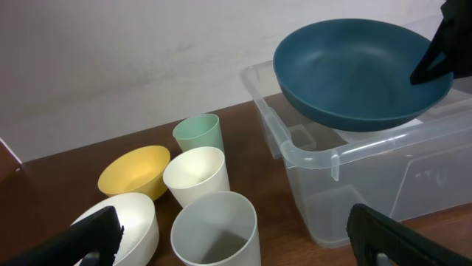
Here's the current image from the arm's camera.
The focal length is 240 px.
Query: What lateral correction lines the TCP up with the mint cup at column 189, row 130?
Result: Left by 7.9 cm
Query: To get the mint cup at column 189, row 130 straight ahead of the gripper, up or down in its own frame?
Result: Down
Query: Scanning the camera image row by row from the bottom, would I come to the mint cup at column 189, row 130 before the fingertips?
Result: No
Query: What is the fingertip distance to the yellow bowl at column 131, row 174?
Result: 38.6 cm
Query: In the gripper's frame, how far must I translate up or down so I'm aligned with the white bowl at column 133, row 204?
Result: Down by 15.8 cm
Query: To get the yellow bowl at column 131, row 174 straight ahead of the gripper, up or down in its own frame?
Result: Down
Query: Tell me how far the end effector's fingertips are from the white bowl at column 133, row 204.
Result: 27.7 cm
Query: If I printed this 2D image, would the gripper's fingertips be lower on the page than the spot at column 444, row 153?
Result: Yes
